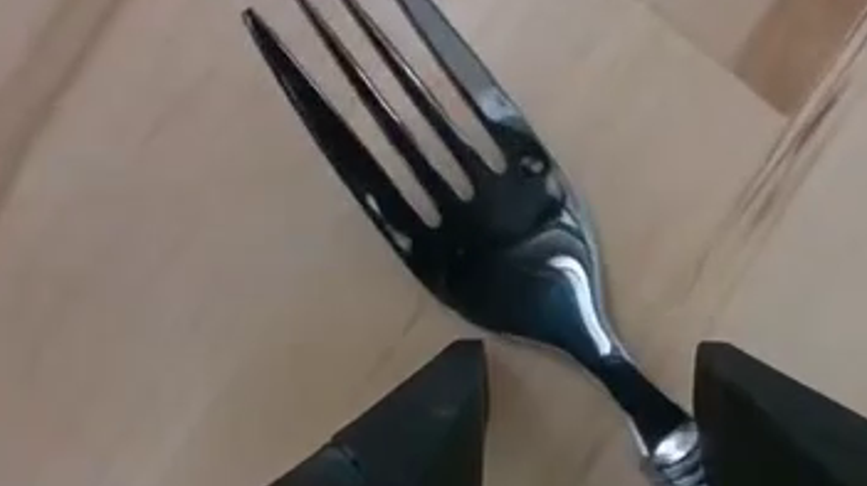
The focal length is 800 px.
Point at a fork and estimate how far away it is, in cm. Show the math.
Location: (502, 257)
Edge pixels: (462, 316), (588, 222)
Apparent size = √((588 - 462)² + (316 - 222)²) = 157 px
Physical size ≈ 2.0 cm
Distance = focal length · physical size / apparent size = 800 · 2.0 / 157 = 10.2 cm
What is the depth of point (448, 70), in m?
0.097
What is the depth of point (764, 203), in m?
0.107
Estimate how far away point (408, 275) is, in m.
0.099
